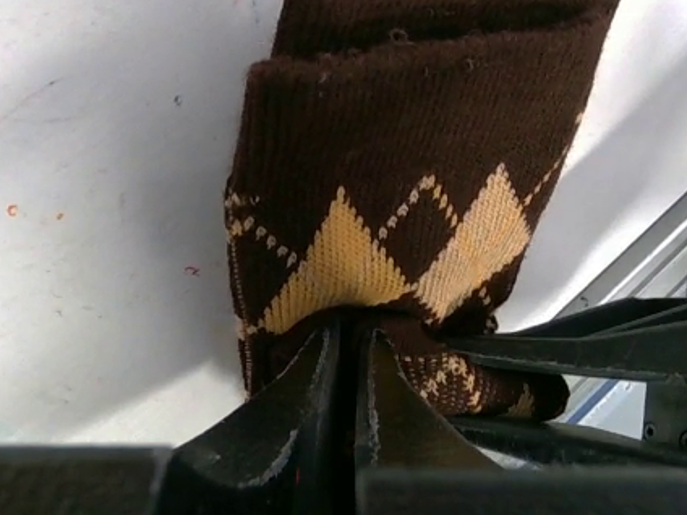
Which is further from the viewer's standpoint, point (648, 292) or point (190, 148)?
point (648, 292)

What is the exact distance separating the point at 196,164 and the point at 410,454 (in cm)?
7.1

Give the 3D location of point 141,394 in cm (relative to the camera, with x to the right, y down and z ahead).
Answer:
(-4.5, 3.0, 14.3)

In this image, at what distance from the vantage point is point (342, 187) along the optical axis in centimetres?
11.7

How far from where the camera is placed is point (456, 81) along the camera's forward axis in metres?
0.112

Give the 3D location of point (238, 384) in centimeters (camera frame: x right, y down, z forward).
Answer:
(-2.6, 3.2, 15.8)

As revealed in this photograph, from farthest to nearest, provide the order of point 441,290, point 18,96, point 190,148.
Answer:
point 441,290 > point 190,148 > point 18,96

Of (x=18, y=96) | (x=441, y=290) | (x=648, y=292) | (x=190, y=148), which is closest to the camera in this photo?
(x=18, y=96)

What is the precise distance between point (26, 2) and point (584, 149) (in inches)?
6.13

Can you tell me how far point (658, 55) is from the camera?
0.625ft

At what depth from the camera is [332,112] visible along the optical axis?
0.348 ft

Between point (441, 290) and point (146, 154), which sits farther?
point (441, 290)

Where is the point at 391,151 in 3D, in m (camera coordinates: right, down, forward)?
(0.009, -0.019, 0.116)

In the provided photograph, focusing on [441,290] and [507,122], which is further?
[441,290]

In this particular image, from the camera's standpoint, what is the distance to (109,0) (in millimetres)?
100

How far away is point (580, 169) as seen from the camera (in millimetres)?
197

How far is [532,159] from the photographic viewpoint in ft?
0.438

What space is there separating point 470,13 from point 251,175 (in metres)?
0.047

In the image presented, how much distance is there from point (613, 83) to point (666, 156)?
0.059m

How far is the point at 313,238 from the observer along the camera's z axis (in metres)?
0.122

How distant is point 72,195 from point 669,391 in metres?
0.167

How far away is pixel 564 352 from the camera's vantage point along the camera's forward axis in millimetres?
149

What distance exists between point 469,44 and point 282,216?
45mm
